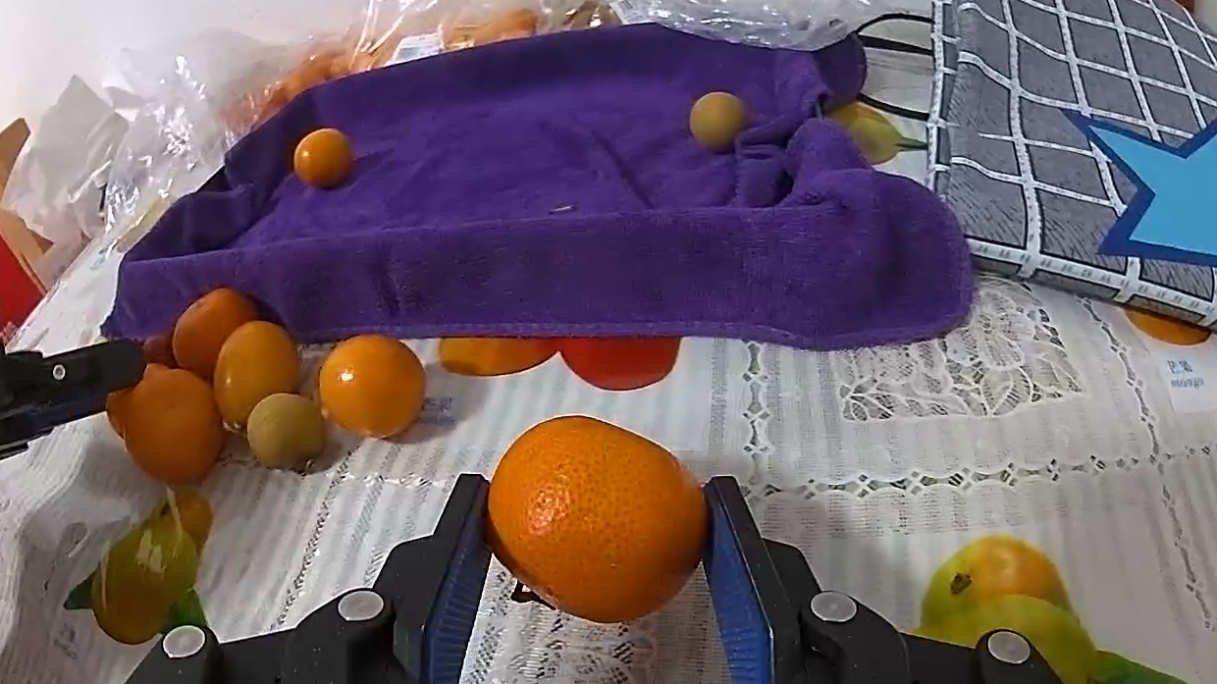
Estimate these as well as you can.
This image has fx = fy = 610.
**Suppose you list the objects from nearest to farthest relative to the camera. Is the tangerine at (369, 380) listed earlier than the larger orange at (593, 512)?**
No.

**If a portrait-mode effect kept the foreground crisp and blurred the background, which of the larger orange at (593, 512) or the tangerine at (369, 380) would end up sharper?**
The larger orange.

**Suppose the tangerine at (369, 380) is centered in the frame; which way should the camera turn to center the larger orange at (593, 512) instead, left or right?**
Right.

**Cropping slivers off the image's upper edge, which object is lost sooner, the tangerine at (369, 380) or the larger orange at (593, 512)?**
The tangerine.

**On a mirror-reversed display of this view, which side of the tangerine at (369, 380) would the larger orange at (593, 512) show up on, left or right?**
Left.

